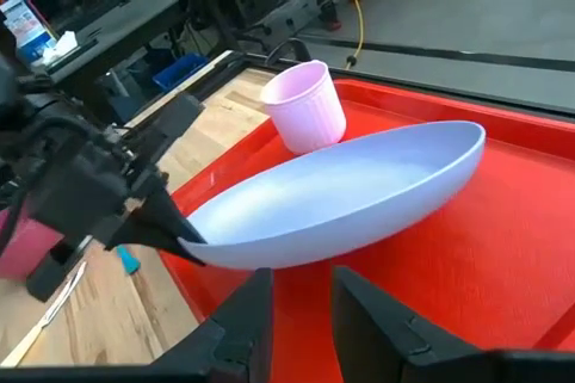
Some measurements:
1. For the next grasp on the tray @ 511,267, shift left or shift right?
Relative to my fingers, the tray @ 511,267 is on my right.
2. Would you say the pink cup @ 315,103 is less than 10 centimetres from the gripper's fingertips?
Nope
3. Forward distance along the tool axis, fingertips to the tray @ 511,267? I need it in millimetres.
For the fingertips to be even with the tray @ 511,267, the arm must advance 161 millimetres.
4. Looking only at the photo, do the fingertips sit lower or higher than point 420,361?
In the photo, the fingertips appear higher than point 420,361.
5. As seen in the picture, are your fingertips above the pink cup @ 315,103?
Nope.
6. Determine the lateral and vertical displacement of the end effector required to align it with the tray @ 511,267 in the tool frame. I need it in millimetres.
The alignment correction needed for the tray @ 511,267 in the end effector's frame is 175 millimetres right and 80 millimetres down.
